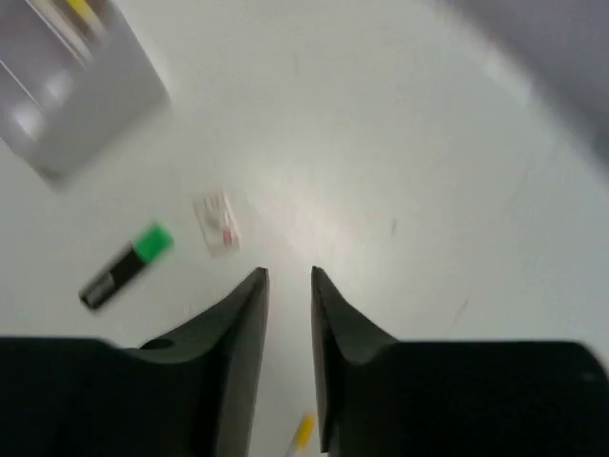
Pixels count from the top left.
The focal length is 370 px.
**Question:** How wide should I open the fingers to get around the white eraser? Tell me briefly.
**Answer:** Roughly 3.8 cm.

**Question:** How far does the white eraser extend at its longest? Answer in a sentence.
**Answer:** I'd put the white eraser at 6.8 cm.

**Question:** Give an estimate of the overall length of the green-capped highlighter. Tell me briefly.
**Answer:** Estimated 11.3 cm.

**Question:** Estimate the true distance between the box seen at (76, 95) and the green-capped highlighter seen at (128, 265). Tell me briefly.
**Answer:** Estimated: 17.4 cm.

